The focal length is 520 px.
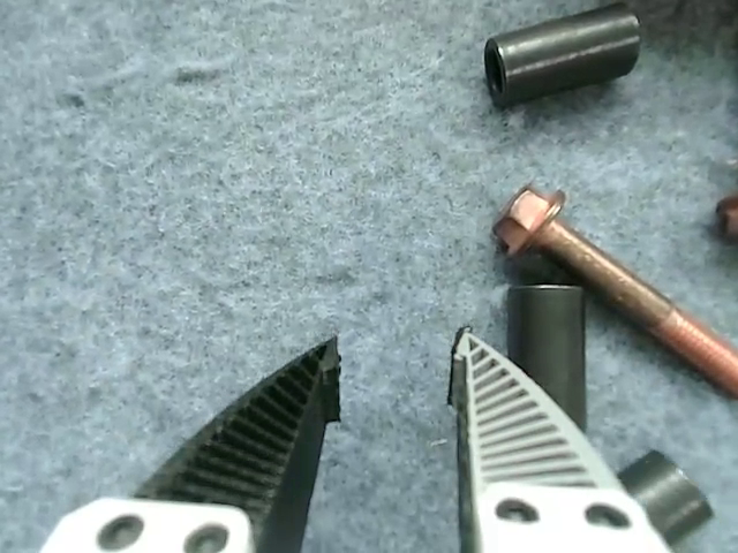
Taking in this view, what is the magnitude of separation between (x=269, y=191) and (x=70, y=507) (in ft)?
0.33

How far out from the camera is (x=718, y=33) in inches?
5.47

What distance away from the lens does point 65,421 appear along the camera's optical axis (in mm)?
143

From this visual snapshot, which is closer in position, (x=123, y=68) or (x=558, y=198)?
(x=558, y=198)

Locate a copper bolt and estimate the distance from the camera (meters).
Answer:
(610, 283), 0.125 meters

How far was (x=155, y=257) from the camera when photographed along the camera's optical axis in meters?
0.15

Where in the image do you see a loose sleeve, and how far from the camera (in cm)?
[547, 343], 12.0 cm

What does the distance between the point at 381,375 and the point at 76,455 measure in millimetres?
86

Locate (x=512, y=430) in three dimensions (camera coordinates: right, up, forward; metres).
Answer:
(0.026, -0.028, 0.094)

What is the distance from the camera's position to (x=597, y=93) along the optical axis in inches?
5.52

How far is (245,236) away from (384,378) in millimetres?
55

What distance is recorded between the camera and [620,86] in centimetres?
14.0

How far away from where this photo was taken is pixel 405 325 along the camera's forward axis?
0.14 metres

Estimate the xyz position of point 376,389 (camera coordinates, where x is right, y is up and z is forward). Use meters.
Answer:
(0.002, -0.030, 0.137)

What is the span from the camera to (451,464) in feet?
0.44

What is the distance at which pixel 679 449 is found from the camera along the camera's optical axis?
0.422 feet

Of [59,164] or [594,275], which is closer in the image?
[594,275]

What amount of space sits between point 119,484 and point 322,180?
0.10m

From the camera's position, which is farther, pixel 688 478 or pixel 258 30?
pixel 258 30
